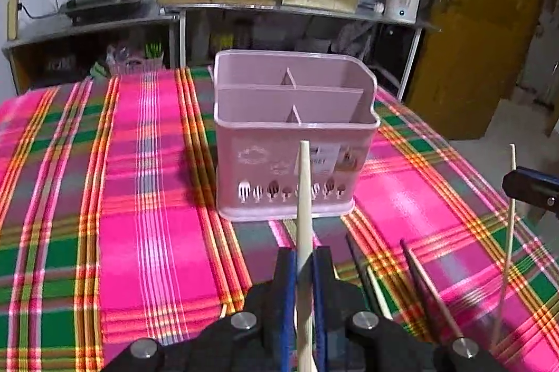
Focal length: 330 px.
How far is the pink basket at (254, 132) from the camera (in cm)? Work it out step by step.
Real span ≈ 13.6 cm
Opposite edges: (216, 135), (373, 135)
Apparent span = 373 - 216 = 157 px
Distance from the camera = focal length × real span / apparent span = 330 × 13.6 / 157 = 28.6 cm
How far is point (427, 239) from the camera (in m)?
0.33
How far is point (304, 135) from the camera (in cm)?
27.0
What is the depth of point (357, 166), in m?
0.31
